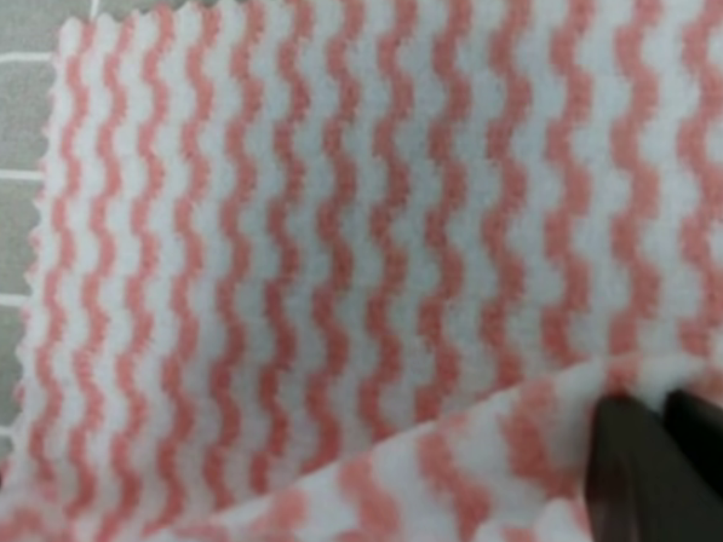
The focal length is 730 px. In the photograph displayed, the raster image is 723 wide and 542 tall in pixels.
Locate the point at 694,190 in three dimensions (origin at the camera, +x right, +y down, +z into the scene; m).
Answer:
(0.073, -0.018, 0.164)

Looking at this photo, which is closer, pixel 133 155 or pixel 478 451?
pixel 478 451

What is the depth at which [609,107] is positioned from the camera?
0.173 m

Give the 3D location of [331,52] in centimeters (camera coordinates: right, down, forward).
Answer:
(-0.8, -5.8, 19.9)

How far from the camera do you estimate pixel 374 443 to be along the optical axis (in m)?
0.177

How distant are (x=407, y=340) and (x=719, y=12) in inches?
4.03

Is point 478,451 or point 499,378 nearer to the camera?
point 478,451

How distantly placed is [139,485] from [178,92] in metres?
0.110

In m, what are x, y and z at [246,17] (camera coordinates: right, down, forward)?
(-0.032, -0.071, 0.210)

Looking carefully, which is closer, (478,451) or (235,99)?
(478,451)

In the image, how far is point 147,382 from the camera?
0.200 m

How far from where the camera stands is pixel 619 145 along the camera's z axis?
0.171 m

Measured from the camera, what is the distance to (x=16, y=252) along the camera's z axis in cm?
22.5

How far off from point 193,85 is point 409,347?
0.099 metres

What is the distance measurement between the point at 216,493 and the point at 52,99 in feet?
0.426

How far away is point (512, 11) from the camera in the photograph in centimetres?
18.5

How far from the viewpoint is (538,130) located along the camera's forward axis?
6.99 inches

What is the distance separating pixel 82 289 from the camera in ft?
0.697

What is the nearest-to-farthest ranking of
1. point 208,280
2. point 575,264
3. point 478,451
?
1. point 478,451
2. point 575,264
3. point 208,280

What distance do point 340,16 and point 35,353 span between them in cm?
12.9

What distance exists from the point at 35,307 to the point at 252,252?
0.072 meters

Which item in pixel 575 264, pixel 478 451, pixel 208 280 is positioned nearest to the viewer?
pixel 478 451

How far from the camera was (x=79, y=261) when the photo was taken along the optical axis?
214 millimetres
